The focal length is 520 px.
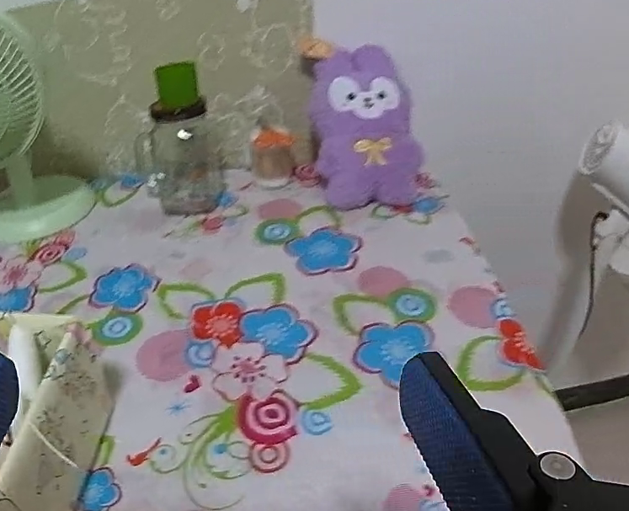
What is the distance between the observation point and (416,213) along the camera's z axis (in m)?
0.647

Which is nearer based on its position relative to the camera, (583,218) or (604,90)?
(604,90)

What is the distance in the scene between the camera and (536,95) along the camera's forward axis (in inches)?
29.72

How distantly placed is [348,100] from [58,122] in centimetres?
44.0

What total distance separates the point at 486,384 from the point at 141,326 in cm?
31.8

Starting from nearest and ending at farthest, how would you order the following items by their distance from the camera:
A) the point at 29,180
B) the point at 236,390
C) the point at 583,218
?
the point at 236,390 < the point at 29,180 < the point at 583,218

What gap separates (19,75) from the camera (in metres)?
0.469

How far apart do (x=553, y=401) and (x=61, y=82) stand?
2.433 feet

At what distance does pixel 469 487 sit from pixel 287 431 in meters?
0.305

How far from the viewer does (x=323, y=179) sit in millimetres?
730

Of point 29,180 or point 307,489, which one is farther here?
point 29,180

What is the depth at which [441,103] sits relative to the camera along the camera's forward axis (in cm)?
74.9

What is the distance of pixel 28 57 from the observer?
466 millimetres

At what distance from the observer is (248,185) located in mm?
717

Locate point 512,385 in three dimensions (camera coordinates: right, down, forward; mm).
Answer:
(170, 109, 408)

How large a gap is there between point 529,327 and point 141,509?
35.77 inches

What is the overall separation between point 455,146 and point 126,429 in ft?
2.088

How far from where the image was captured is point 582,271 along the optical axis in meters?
0.960

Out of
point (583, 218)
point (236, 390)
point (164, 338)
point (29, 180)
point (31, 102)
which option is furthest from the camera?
point (583, 218)

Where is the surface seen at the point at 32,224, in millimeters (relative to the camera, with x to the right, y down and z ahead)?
(-368, -38, 609)

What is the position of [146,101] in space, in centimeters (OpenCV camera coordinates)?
(-24.1, -22.6, 70.8)

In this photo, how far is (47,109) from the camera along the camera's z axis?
692 millimetres

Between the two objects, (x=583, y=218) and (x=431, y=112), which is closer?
(x=431, y=112)
